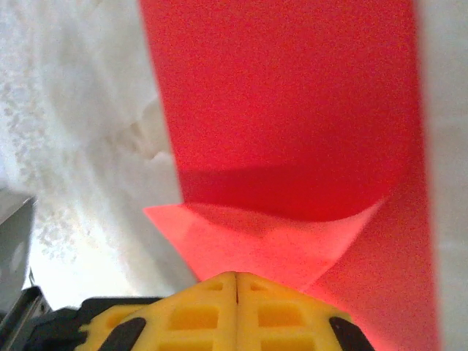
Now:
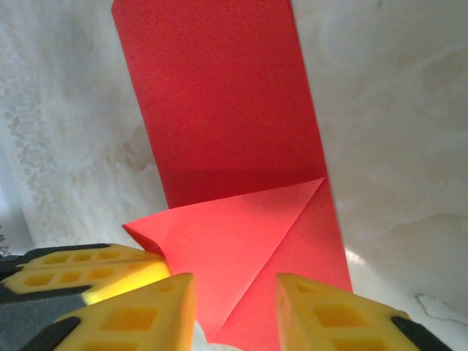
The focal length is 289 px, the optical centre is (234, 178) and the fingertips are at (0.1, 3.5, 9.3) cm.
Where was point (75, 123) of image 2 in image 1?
[72, 96]
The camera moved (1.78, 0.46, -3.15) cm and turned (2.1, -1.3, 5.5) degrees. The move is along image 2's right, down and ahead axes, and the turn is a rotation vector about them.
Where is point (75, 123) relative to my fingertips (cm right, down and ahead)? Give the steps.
In image 1: (72, 96)
Lens distortion: small
Without the rotation = (72, 96) rotated by (-2.1, 1.3, -5.5) degrees = (75, 123)
Parallax in x = 75 - 75 = 0 px, too small to triangulate
Depth by eye ~ 24.2 cm
Right of the camera = (x - centre x) * depth / focal length = (75 - 234) * 24.2 / 289 = -13.3 cm
Down from the camera = (y - centre y) * depth / focal length = (123 - 178) * 24.2 / 289 = -4.6 cm
From the fingertips = (right, down, depth) - fingertips = (-13.3, -4.6, 24.2) - (0.1, 3.5, 9.3) = (-13.4, -8.1, 14.9) cm
If I closed now, would that point be between the fingertips? no
